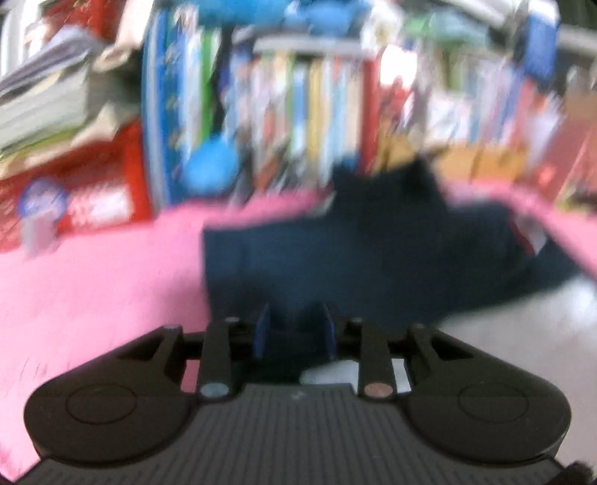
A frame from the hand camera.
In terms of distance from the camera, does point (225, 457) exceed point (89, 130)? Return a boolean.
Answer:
false
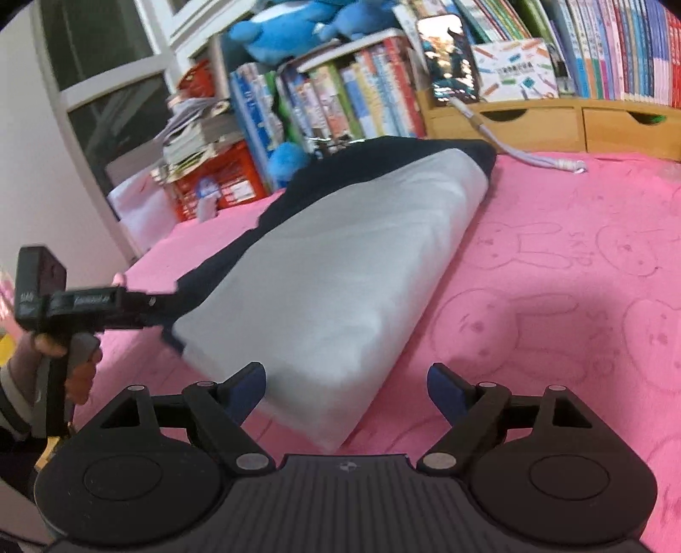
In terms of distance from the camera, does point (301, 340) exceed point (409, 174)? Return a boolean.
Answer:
false
